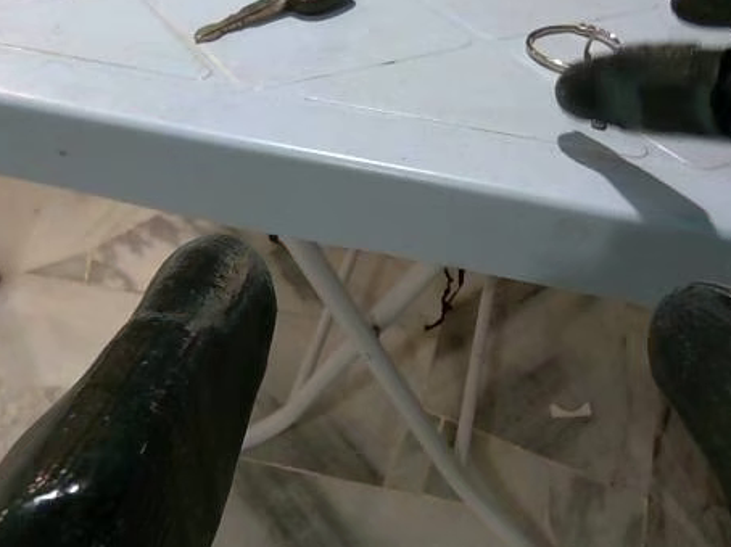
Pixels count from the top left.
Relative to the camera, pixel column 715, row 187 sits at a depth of 0.219 meters.
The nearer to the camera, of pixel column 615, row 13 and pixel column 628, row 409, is pixel column 615, row 13.
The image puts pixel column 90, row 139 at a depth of 0.260 meters.
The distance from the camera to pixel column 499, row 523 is 0.799 meters.
